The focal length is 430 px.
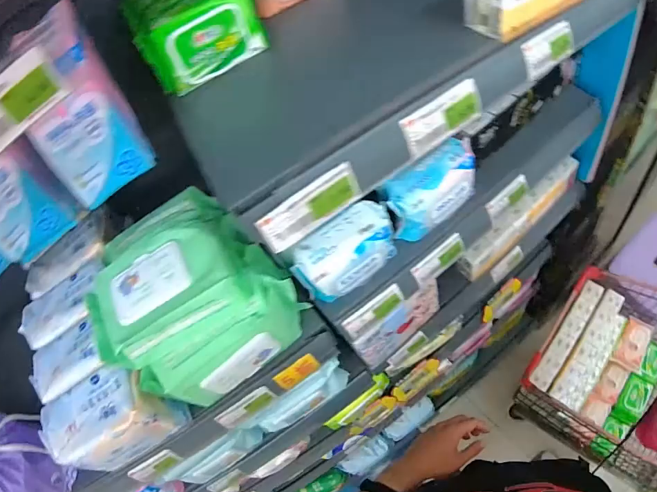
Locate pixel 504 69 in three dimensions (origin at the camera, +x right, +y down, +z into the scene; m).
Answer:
(0.159, -0.159, 0.337)

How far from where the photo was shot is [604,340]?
0.833 m

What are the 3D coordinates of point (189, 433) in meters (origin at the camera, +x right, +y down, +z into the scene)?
(-0.177, 0.238, 0.475)

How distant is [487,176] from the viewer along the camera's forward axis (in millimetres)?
556

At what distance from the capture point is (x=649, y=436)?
0.776m

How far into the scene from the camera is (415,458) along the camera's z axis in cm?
54.3

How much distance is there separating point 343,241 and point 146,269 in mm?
217

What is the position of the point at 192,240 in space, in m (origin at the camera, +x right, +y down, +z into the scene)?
(-0.140, -0.002, 0.422)

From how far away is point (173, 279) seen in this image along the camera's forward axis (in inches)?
15.87

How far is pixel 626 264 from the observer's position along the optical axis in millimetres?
1086

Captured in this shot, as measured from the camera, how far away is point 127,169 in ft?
1.197

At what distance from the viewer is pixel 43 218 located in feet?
1.112

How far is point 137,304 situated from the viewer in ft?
1.309
